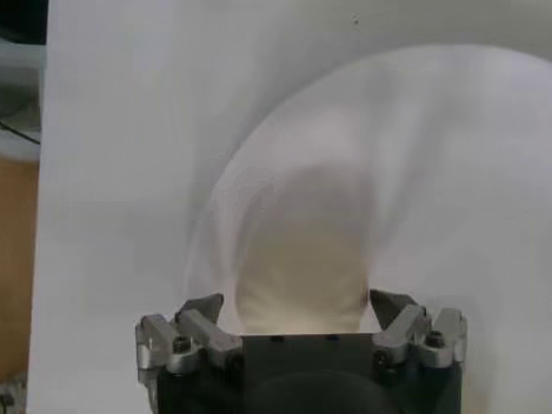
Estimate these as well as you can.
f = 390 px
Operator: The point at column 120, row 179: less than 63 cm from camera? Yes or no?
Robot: yes
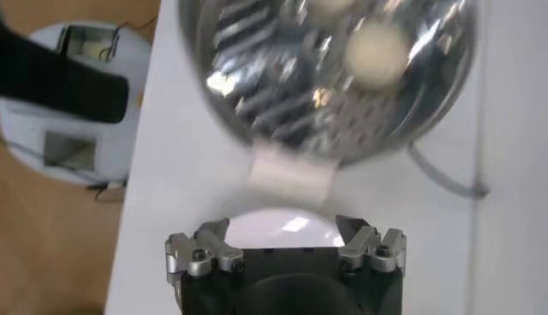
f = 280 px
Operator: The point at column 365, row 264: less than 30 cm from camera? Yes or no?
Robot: yes
